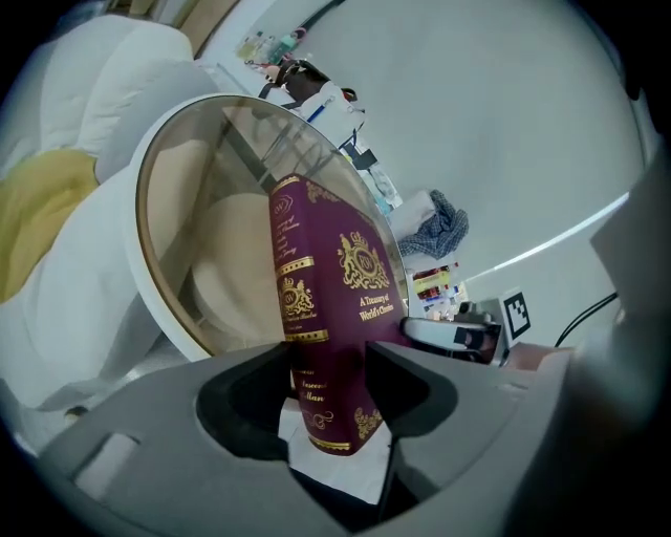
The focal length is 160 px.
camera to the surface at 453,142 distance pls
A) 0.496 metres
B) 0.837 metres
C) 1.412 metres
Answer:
A
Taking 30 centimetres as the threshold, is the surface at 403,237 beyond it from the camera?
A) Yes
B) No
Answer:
A
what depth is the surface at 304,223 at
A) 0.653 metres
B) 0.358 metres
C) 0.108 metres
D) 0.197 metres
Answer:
C
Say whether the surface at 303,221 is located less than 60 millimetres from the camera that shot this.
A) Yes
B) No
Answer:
B
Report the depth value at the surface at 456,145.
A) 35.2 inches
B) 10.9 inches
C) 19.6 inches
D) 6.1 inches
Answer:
C
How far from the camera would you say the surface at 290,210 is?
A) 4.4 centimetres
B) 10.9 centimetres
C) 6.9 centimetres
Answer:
B
